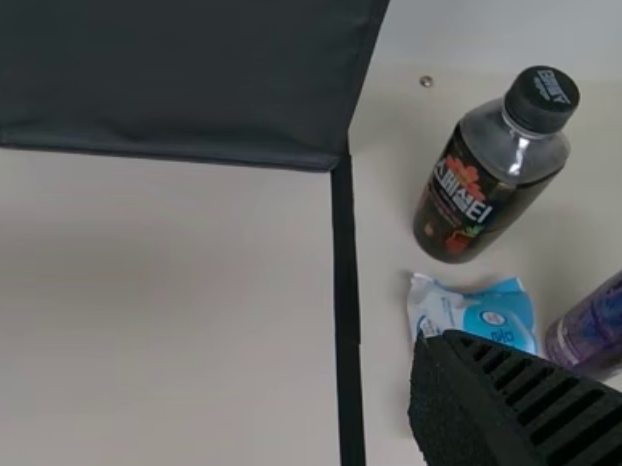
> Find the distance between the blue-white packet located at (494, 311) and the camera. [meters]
Roughly 0.431 meters from the viewpoint.
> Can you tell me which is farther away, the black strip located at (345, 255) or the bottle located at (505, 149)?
I think the black strip.
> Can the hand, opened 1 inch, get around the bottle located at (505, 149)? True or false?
False.
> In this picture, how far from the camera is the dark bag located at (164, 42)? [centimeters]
The dark bag located at (164, 42) sits about 42.6 centimeters away.
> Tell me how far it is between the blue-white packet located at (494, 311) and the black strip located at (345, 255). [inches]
About 4.9 inches apart.
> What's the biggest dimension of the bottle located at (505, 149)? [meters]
I'd guess 0.163 meters.
